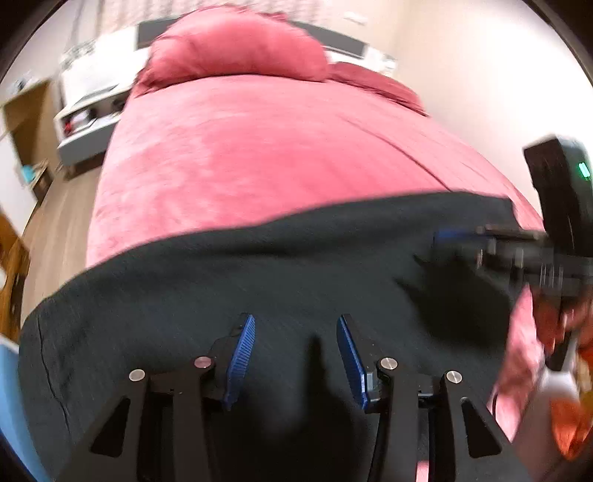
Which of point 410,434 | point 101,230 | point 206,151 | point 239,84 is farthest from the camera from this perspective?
point 239,84

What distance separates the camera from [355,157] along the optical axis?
0.35m

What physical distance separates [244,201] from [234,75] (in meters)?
0.83

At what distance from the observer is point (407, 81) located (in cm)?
170.2

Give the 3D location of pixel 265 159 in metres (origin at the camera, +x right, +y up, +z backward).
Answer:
(-0.040, 0.132, -0.292)

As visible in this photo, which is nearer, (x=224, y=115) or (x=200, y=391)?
(x=200, y=391)

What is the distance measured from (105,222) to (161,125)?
267 millimetres

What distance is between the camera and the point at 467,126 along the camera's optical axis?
4.447 feet

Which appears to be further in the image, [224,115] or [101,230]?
[224,115]

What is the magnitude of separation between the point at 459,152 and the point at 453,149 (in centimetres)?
4.7

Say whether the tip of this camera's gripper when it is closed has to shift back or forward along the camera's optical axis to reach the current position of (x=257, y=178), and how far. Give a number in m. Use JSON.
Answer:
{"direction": "forward", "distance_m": 0.134}

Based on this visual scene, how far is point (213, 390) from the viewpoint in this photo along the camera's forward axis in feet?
0.20

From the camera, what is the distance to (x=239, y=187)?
251 millimetres

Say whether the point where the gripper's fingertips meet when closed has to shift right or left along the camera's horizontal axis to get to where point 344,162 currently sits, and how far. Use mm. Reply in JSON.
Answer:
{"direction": "right", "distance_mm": 77}

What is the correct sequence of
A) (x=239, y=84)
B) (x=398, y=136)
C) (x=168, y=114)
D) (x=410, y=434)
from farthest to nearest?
(x=239, y=84)
(x=398, y=136)
(x=168, y=114)
(x=410, y=434)

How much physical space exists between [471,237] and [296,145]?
287mm

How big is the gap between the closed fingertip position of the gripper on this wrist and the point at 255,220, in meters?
0.12

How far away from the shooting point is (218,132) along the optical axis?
1.087 ft

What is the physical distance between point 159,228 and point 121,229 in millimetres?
51

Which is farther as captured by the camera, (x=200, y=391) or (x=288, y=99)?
(x=288, y=99)

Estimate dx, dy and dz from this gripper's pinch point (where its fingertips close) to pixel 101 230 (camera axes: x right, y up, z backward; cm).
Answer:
(-22.4, 6.5, -6.3)

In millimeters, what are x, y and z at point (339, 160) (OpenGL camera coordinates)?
(70, 148, -327)

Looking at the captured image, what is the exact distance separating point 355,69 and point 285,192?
1468mm

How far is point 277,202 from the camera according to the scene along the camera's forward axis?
24.3cm

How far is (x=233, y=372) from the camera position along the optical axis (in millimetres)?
72

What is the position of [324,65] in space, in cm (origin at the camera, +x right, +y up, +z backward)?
(15.0, 94.1, -82.4)

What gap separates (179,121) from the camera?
0.35 m
